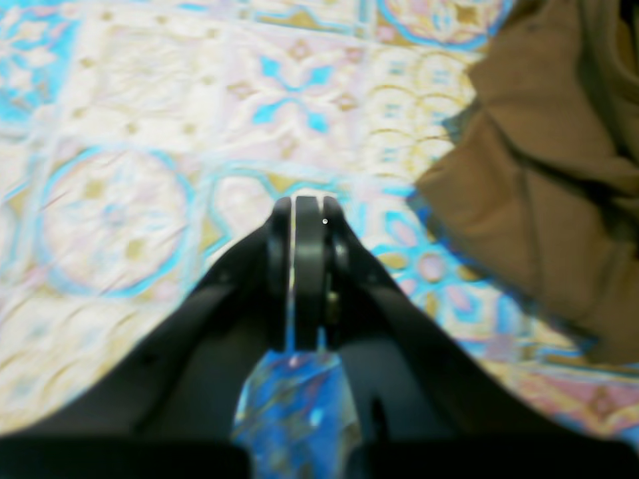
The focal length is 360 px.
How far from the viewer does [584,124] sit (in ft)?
0.592

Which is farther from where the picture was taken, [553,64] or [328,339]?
[553,64]

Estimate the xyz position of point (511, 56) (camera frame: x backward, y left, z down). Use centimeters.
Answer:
(-18.6, -9.7, -9.3)

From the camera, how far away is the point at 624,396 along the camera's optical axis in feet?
0.637

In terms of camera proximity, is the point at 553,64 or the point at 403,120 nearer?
the point at 553,64

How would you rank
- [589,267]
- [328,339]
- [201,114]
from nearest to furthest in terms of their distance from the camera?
1. [328,339]
2. [589,267]
3. [201,114]

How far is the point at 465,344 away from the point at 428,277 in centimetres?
4.0

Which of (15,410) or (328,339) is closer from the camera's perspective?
(328,339)

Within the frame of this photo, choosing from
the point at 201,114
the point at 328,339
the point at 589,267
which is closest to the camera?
the point at 328,339

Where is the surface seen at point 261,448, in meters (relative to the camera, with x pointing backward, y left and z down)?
(-0.180, 0.029, 0.106)

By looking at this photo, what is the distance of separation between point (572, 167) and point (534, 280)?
0.054 m

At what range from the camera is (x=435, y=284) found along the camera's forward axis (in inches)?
7.94

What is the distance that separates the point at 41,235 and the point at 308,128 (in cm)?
16.3

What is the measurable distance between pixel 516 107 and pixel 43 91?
267 millimetres

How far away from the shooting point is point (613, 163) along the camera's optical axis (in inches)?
6.72

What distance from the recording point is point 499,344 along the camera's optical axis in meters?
0.197

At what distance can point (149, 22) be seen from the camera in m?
0.227

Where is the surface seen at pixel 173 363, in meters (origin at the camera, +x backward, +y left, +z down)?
(-0.060, 0.025, 0.021)

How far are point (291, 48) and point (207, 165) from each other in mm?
93

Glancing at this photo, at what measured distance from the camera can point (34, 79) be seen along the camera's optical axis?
21.4 cm

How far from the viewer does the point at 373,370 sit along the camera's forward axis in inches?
3.10

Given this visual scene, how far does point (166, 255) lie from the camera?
0.196m

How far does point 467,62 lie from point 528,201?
109 millimetres
